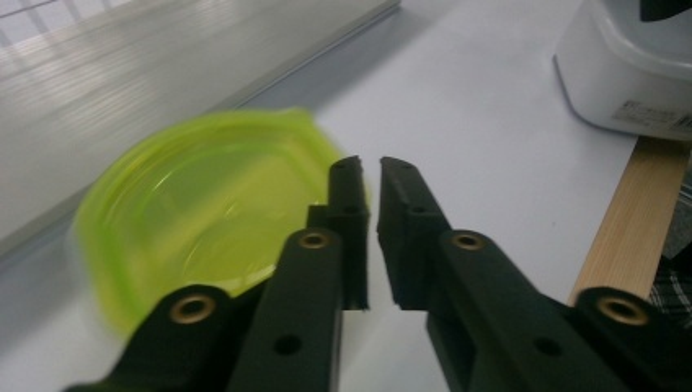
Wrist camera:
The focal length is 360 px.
how far away is the wooden strip at (629, 229) from the spot at (301, 46)
(Unit: m) Round it. Around 0.28 m.
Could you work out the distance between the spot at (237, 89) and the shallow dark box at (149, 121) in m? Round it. Not in view.
